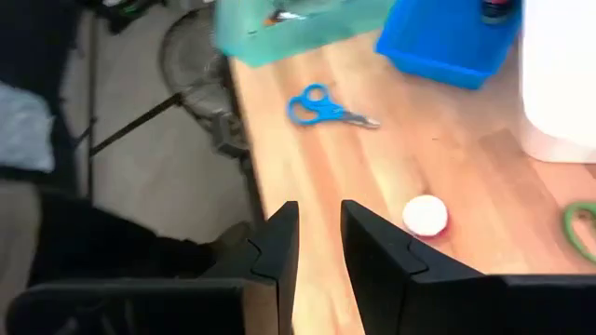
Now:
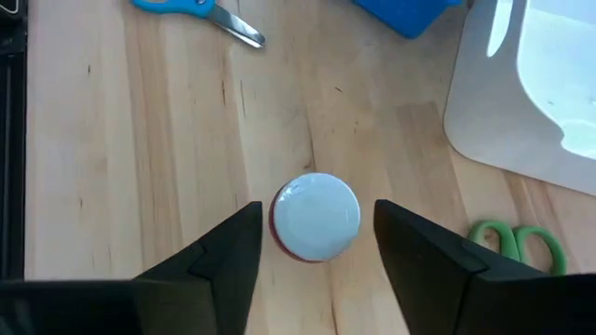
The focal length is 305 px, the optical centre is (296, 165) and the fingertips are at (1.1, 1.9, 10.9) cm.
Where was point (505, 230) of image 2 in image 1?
[593, 209]
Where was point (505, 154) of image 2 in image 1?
[568, 154]
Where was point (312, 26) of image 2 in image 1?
[405, 103]
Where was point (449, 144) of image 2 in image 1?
[527, 155]
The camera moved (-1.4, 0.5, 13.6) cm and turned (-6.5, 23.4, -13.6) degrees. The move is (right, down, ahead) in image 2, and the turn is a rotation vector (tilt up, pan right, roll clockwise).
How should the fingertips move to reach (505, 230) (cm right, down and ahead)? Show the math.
In image 1: (593, 209)
Lens distortion: small
Without the rotation = (593, 209) rotated by (6.5, -23.4, 13.6) degrees = (401, 207)
Disparity in x = 401 - 505 = -104 px
Pixels from centre = 401 - 296 = 105 px
Depth = (focal length · move right - pixels from centre · move ahead) / disparity = (305 · (-1.4) - 105 · 13.6) / (-104) = (-427 - 1428) / (-104) = -1855 / (-104) = 17.8 cm
Right of the camera ≈ 12.3 cm
Down from the camera ≈ 3.9 cm
From the fingertips = (right, down, depth) - fingertips = (12.3, 3.9, 17.8) - (1.1, 1.9, 10.9) = (11.2, 2.0, 6.9) cm
Between the fingers? no
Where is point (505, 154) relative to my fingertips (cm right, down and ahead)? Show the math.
In image 1: (568, 154)
Lens distortion: small
Without the rotation = (568, 154) rotated by (6.5, -23.4, 13.6) degrees = (398, 163)
Disparity in x = 398 - 505 = -107 px
Pixels from centre = 398 - 296 = 102 px
Depth = (focal length · move right - pixels from centre · move ahead) / disparity = (305 · (-1.4) - 102 · 13.6) / (-107) = (-427 - 1387.2) / (-107) = -1814.2 / (-107) = 17.0 cm
Right of the camera ≈ 11.8 cm
Down from the camera ≈ -0.6 cm
From the fingertips = (right, down, depth) - fingertips = (11.8, -0.6, 17.0) - (1.1, 1.9, 10.9) = (10.7, -2.5, 6.1) cm
Between the fingers? no
